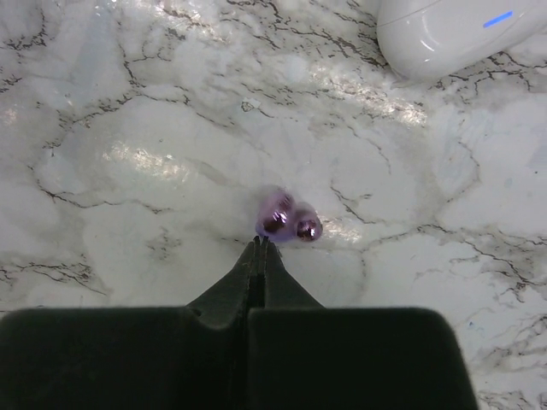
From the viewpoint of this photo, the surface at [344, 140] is fourteen centimetres away.
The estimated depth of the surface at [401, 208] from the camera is sixteen centimetres.
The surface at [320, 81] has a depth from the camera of fourteen centimetres.
